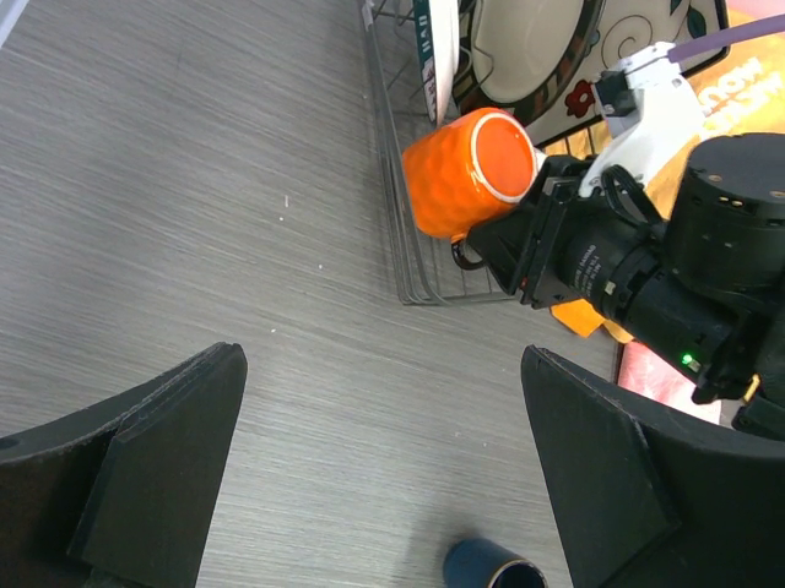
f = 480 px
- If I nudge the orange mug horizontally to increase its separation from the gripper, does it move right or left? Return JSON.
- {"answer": "right"}
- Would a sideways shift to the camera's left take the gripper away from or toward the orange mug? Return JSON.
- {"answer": "away from"}
